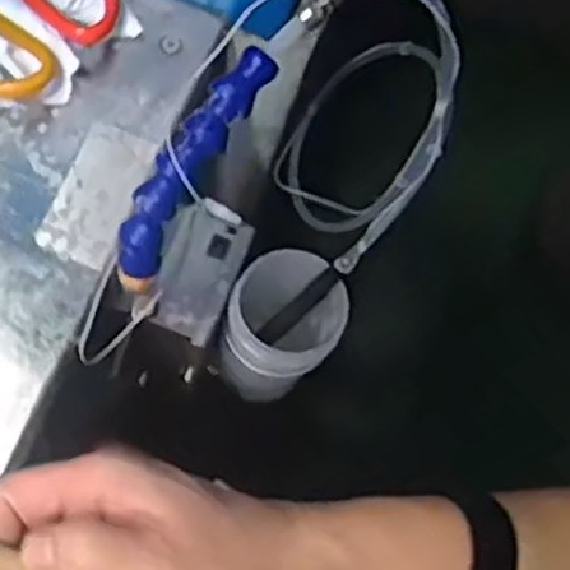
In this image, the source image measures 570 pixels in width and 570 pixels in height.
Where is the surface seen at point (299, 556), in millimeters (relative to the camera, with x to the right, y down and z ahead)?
(5, 109, 354)

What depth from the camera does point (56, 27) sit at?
1.778 ft

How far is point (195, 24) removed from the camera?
59.1 cm

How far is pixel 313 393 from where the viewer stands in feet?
4.191

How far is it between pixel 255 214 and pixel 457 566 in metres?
0.441

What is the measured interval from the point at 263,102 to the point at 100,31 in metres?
0.151

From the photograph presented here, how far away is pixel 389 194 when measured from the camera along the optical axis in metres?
0.587

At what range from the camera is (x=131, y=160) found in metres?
0.542

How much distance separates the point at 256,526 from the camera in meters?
0.350

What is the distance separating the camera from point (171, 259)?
1.901 feet

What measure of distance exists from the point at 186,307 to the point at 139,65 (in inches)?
6.12

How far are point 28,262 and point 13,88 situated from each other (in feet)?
0.340

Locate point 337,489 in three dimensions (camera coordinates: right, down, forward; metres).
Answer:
(0.061, 0.249, 1.082)

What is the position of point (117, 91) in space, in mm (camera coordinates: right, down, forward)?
(-105, -119, 554)

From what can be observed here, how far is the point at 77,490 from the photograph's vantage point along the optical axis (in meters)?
0.337

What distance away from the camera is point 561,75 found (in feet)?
5.315
